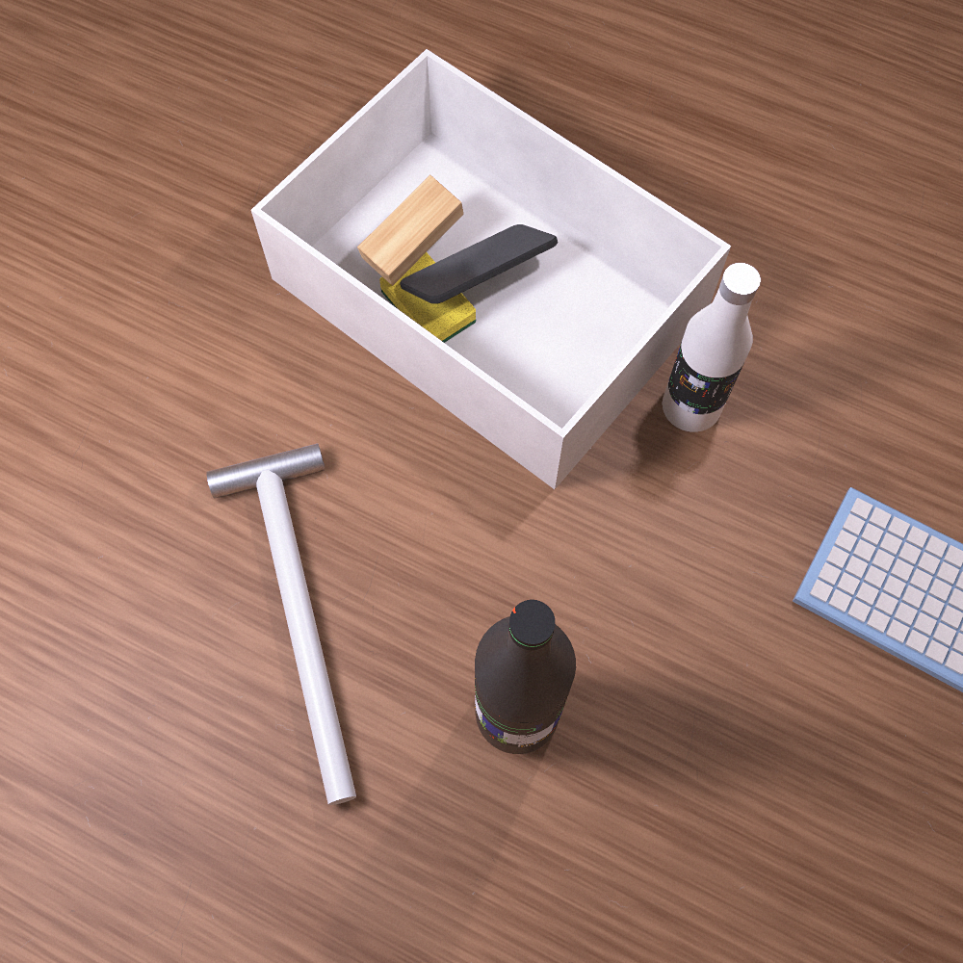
Q: Report the depth value at the bottle at [523, 678].
A: Estimated at 78.9 cm.
Q: How far does the hammer at [296, 600] sit from the block at [411, 229]?
A: I'd say 39.0 cm.
Q: Point [264, 486] — depth?
A: Maybe 106.2 cm.
Q: the camera and the block at [411, 229] more than 80 cm apart? Answer yes or no.
A: yes
